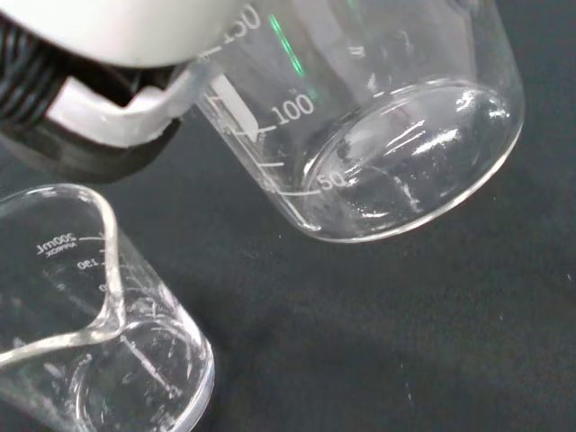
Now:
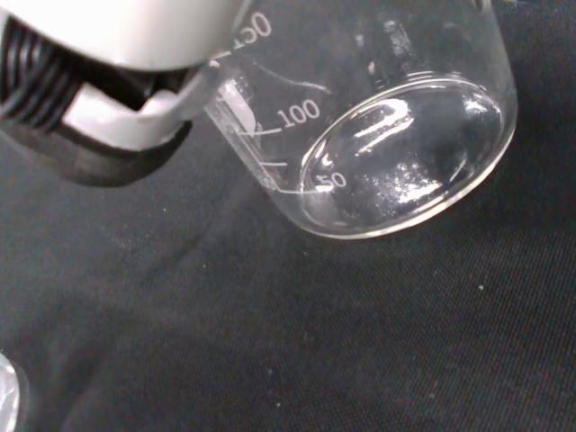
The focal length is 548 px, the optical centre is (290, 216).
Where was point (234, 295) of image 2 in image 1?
[354, 303]
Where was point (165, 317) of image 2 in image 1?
[306, 311]
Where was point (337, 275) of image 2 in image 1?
[420, 300]
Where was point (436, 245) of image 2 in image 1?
[476, 291]
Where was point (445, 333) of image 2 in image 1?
[486, 338]
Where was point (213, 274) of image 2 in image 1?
[334, 287]
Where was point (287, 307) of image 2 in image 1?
[392, 315]
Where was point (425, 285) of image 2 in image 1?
[473, 313]
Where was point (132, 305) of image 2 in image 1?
[277, 300]
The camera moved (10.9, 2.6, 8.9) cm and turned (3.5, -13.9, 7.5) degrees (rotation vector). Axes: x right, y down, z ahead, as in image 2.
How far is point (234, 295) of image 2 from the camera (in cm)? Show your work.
Same point in image 1: (354, 303)
Lens distortion: small
With the camera's turn undone = (354, 303) rotated by (-3.5, 13.9, -7.5) degrees = (511, 325)
Shift in x = 511 - 234 = 277 px
Pixels from centre = 511 - 290 = 221 px
Depth = (focal length · move right - pixels from centre · move ahead) / shift = (548 · 10.9 - 221 · 8.9) / 277 = (5973.2 - 1966.9) / 277 = 4006.3 / 277 = 14.5 cm
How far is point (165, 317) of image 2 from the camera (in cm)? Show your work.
Same point in image 1: (306, 311)
Lens distortion: small
With the camera's turn undone = (306, 311) rotated by (-3.5, 13.9, -7.5) degrees = (459, 338)
Shift in x = 459 - 165 = 294 px
Pixels from centre = 459 - 290 = 169 px
Depth = (focal length · move right - pixels from centre · move ahead) / shift = (548 · 10.9 - 169 · 8.9) / 294 = (5973.2 - 1504.1) / 294 = 4469.1 / 294 = 15.2 cm
